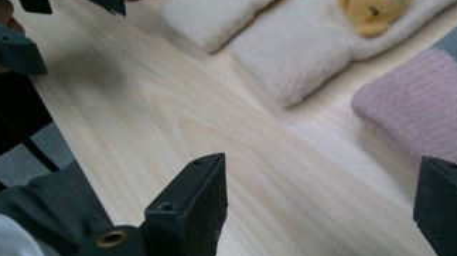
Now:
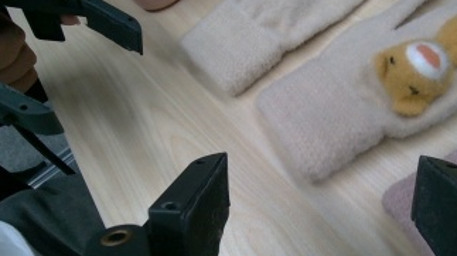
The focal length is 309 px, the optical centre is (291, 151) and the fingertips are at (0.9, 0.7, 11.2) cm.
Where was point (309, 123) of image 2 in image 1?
[279, 53]
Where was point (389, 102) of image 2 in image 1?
[353, 29]
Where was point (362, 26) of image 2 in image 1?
out of view
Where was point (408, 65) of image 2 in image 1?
out of view
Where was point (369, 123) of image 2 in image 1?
[336, 45]
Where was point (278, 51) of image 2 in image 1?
[249, 7]
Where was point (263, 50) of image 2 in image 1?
[236, 7]
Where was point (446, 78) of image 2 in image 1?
out of view
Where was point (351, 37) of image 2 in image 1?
out of view
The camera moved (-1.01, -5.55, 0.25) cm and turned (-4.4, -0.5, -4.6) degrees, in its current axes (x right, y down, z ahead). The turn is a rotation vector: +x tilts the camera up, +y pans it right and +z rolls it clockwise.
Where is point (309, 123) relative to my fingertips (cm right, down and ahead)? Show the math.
Same point in image 1: (279, 53)
Lens distortion: small
With the camera's turn undone = (279, 53) rotated by (4.4, 0.5, 4.6) degrees = (290, 26)
Shift in y = 26 − 123 = -97 px
Pixels from centre = 26 − 151 = -125 px
Depth = (focal length × move down − pixels from centre × move ahead) / shift = (309 × (-5.55) − (-125) × 0.25) / (-97) = (-1714.95 − (-31.25)) / (-97) = -1683.7 / (-97) = 17.4 cm
Right of the camera = (x − centre x) × depth / focal length = (309 − 291) × 17.4 / 309 = 1.0 cm
Down from the camera = (y − centre y) × depth / focal length = (123 − 151) × 17.4 / 309 = -1.6 cm
From the fingertips = (right, down, depth) − fingertips = (1.0, -1.6, 17.4) − (0.9, 0.7, 11.2) = (0.1, -2.3, 6.2) cm
Is that point where the fingertips would close? no
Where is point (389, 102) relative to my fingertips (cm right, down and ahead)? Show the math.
Same point in image 1: (353, 29)
Lens distortion: small
With the camera's turn undone = (353, 29) rotated by (4.4, 0.5, 4.6) degrees = (369, 6)
Shift in y = 6 − 102 = -96 px
Pixels from centre = 6 − 151 = -145 px
Depth = (focal length × move down − pixels from centre × move ahead) / shift = (309 × (-5.55) − (-145) × 0.25) / (-96) = (-1714.95 − (-36.25)) / (-96) = -1678.7 / (-96) = 17.5 cm
Right of the camera = (x − centre x) × depth / focal length = (389 − 291) × 17.5 / 309 = 5.6 cm
Down from the camera = (y − centre y) × depth / focal length = (102 − 151) × 17.5 / 309 = -2.8 cm
From the fingertips = (right, down, depth) − fingertips = (5.6, -2.8, 17.5) − (0.9, 0.7, 11.2) = (4.7, -3.5, 6.3) cm
Is that point where the fingertips would close? no
